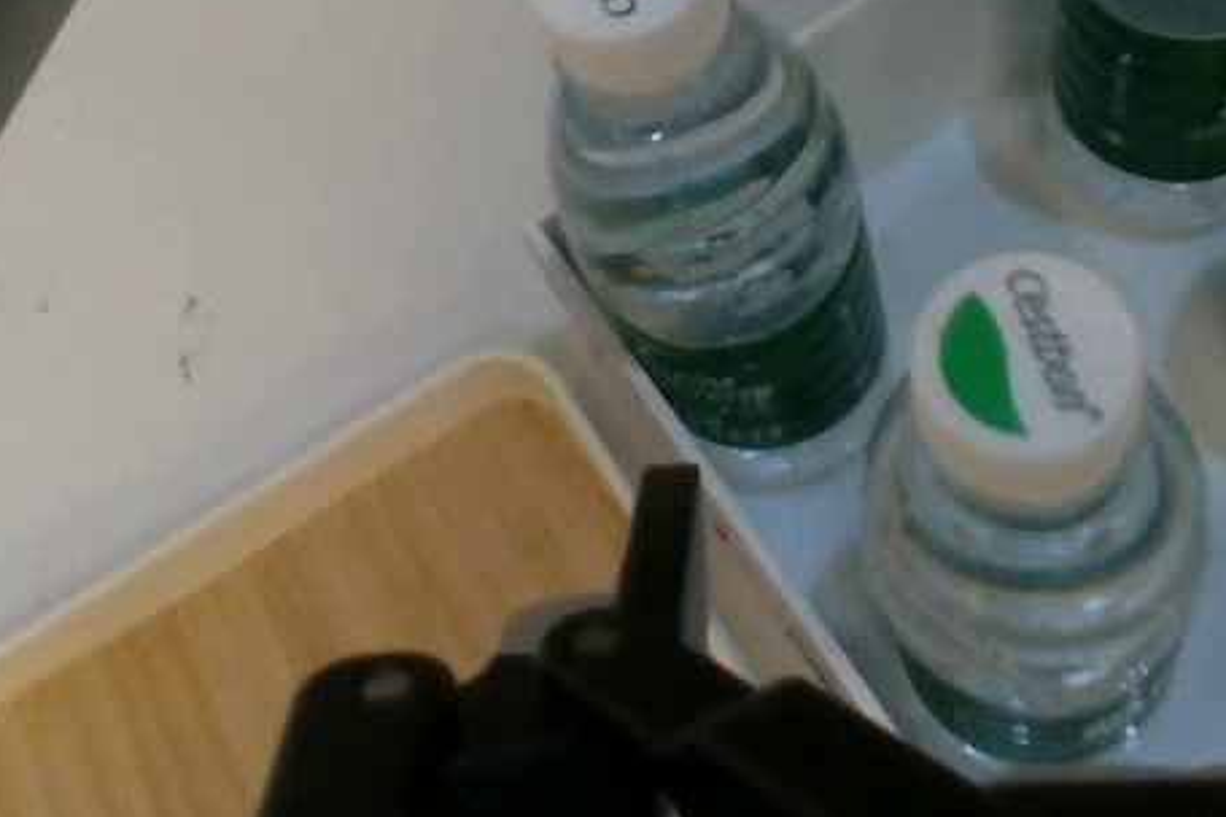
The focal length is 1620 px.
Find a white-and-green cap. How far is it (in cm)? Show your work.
Position in the image: (1025, 359)
Edges: (1029, 254), (1029, 508)
Size in pixels = 508 - 254 = 254 px
True size ~ 3.6 cm
Depth = focal length * true size / size in pixels = 1620 * 3.6 / 254 = 23.0 cm
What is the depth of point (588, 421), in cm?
42.9
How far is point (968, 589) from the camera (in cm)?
25.9
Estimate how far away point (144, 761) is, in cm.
40.5
